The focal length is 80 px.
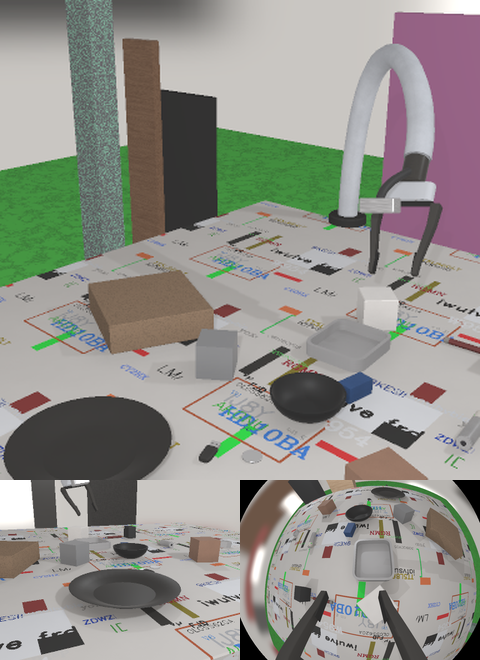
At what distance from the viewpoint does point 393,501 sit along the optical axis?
0.271m

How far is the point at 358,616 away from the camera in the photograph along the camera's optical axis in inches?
7.19

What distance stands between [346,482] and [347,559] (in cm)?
212.2

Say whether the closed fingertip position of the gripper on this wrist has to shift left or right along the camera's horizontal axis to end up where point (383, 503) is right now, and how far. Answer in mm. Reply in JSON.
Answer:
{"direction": "right", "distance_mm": 119}

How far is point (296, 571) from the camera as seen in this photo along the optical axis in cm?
26.2

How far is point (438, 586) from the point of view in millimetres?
156

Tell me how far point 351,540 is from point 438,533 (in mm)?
294

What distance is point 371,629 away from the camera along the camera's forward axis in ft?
0.549

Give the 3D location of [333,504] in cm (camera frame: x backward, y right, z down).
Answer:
(-29.6, -13.4, -33.0)

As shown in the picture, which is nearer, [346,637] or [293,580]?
[346,637]

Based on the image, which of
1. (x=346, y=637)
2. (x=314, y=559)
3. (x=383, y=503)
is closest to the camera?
(x=346, y=637)

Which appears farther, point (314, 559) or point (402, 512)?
point (314, 559)

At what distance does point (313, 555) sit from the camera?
260 millimetres

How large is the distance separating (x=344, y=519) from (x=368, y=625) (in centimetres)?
38.0

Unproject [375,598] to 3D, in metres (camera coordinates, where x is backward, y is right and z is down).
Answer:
(-0.135, 0.028, 0.051)

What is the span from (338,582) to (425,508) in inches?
21.67

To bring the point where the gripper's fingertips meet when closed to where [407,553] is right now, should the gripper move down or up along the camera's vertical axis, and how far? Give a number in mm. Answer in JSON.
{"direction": "up", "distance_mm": 77}

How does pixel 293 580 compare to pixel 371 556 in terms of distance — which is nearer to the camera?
pixel 371 556

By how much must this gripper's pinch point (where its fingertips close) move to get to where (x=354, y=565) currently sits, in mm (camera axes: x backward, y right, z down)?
(-103, -5, -42)

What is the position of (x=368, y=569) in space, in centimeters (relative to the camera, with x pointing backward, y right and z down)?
(-20.6, 2.3, -0.2)

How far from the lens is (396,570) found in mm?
195

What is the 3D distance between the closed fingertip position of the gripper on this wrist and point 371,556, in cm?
14.3

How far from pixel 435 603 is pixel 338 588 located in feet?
0.953

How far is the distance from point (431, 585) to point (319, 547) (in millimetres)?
389

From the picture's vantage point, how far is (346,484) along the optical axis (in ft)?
3.542

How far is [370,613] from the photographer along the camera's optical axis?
130mm

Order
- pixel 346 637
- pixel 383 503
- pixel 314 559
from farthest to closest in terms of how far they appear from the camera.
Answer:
1. pixel 383 503
2. pixel 314 559
3. pixel 346 637
